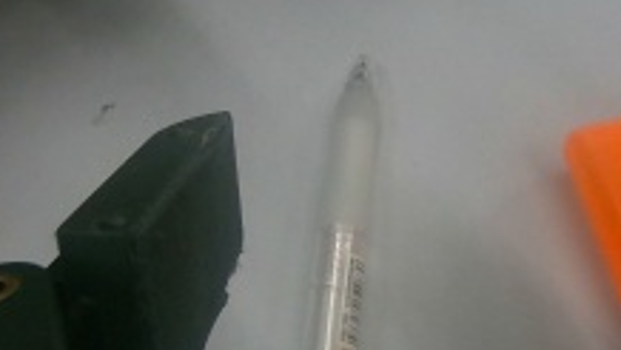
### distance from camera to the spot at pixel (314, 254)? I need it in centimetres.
14.7 cm.

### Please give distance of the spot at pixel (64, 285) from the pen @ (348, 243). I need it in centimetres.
8.2 cm.

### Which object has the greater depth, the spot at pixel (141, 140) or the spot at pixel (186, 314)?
The spot at pixel (141, 140).

